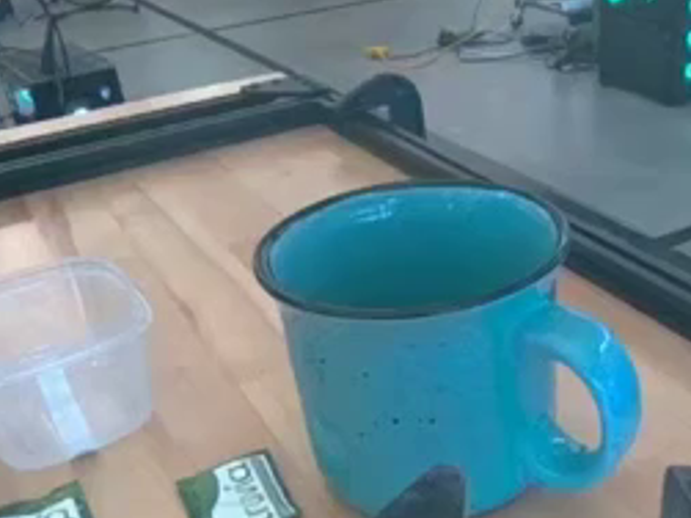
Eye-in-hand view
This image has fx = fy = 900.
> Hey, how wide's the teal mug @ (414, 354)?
Maybe 10.1 cm.
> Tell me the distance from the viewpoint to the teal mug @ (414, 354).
The camera is 29.2 cm from the teal mug @ (414, 354).
